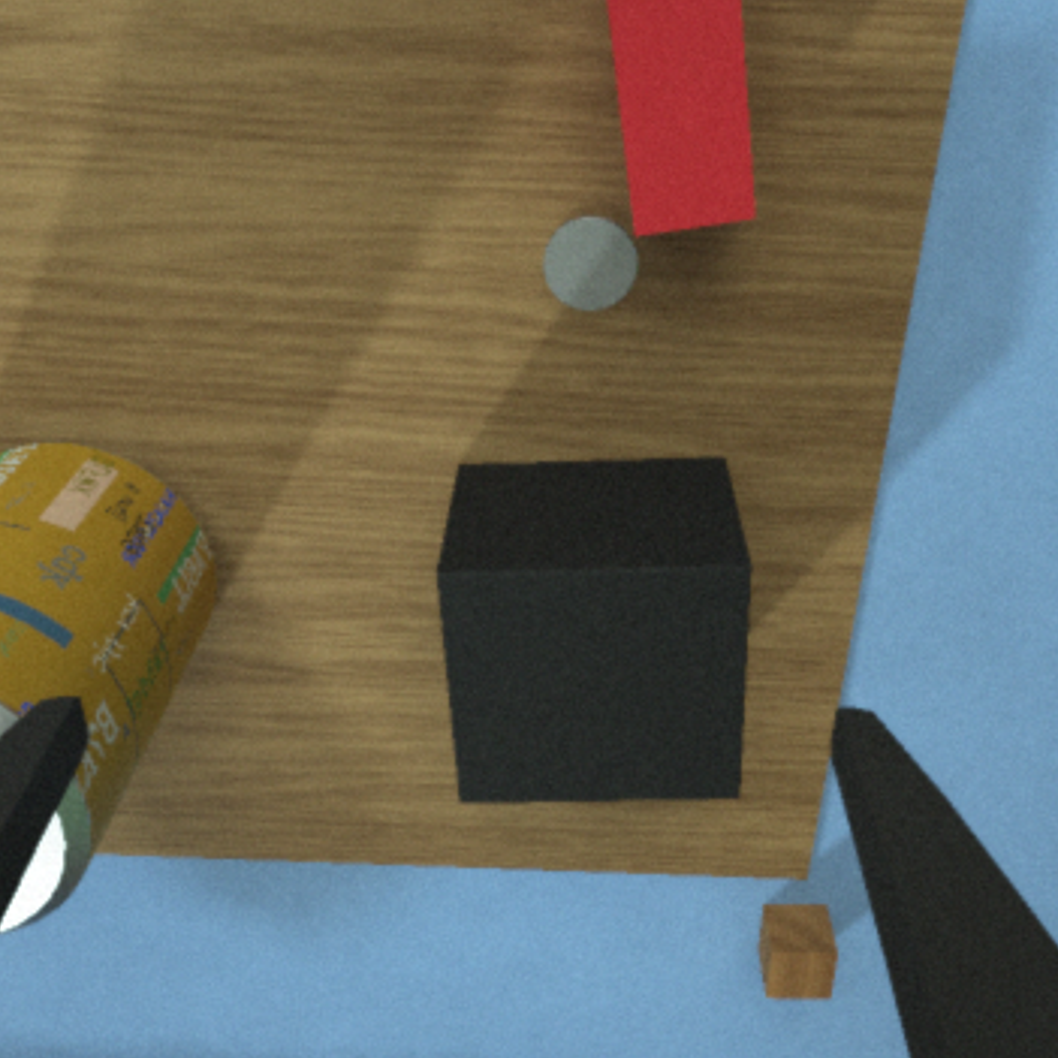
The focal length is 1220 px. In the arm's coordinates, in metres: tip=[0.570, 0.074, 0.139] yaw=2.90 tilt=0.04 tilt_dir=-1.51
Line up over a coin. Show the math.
Coin: pixel (589, 263)
Where the gripper would land: (526, 244)
Error right in the picture ≈ 0.014 m
Error up in the picture ≈ -0.004 m
Picture right, in the arm's axes = (cos(yaw), sin(yaw)) = (cos(2.90), sin(2.90)) = (-0.971, 0.239)
Picture up, in the arm's axes = (-sin(yaw), cos(yaw)) = (-0.239, -0.971)
Move = error right * picture right + error up * picture up = 0.014 * (-0.971, 0.239) + (-0.004) * (-0.239, -0.971) = (-0.013, 0.007) m
Target = tip + move = (0.570, 0.074) + (-0.013, 0.007) = (0.557, 0.081) m
Distance to move = sqrt((-0.013)^2 + 0.007^2) = 0.015 m
Lined up before moving (within 0.02 m)? 0.015 < 0.02, so yes
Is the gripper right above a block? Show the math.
Block: pixel (679, 58)
Where the gripper would land: (526, 244)
Error right in the picture ≈ 0.032 m
Error up in the picture ≈ 0.045 m
Picture right, in the arm's axes = (cos(yaw), sin(yaw)) = (cos(2.90), sin(2.90)) = (-0.971, 0.239)
Picture up, in the arm's axes = (-sin(yaw), cos(yaw)) = (-0.239, -0.971)
Move = error right * picture right + error up * picture up = 0.032 * (-0.971, 0.239) + 0.045 * (-0.239, -0.971) = (-0.042, -0.036) m
Target = tip + move = (0.570, 0.074) + (-0.042, -0.036) = (0.528, 0.038) m
Distance to move = sqrt((-0.042)^2 + (-0.036)^2) = 0.055 m
Lined up (within 0.02 m)? 0.055 >= 0.02, so no
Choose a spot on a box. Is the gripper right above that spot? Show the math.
Box: pixel (595, 631)
Where the gripper would land: (526, 244)
Error right in the picture ≈ 0.018 m
Error up in the picture ≈ -0.072 m
Picture right, in the arm's axes = (cos(yaw), sin(yaw)) = (cos(2.90), sin(2.90)) = (-0.971, 0.239)
Picture up, in the arm's axes = (-sin(yaw), cos(yaw)) = (-0.239, -0.971)
Move = error right * picture right + error up * picture up = 0.018 * (-0.971, 0.239) + (-0.072) * (-0.239, -0.971) = (0.000, 0.074) m
Target = tip + move = (0.570, 0.074) + (0.000, 0.074) = (0.570, 0.148) m
Distance to move = sqrt(0.000^2 + 0.074^2) = 0.074 m
Lined up (within 0.02 m)? 0.074 >= 0.02, so no
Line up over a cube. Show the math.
Cube: pixel (797, 950)
Where the gripper would land: (526, 244)
Error right in the picture ≈ 0.086 m
Error up in the picture ≈ -0.218 m
Picture right, in the arm's axes = (cos(yaw), sin(yaw)) = (cos(2.90), sin(2.90)) = (-0.971, 0.239)
Picture up, in the arm's axes = (-sin(yaw), cos(yaw)) = (-0.239, -0.971)
Move = error right * picture right + error up * picture up = 0.086 * (-0.971, 0.239) + (-0.218) * (-0.239, -0.971) = (-0.031, 0.232) m
Target = tip + move = (0.570, 0.074) + (-0.031, 0.232) = (0.539, 0.306) m
Distance to move = sqrt((-0.031)^2 + 0.232^2) = 0.234 m
Lined up before moving (within 0.02 m)? 0.234 >= 0.02, so no
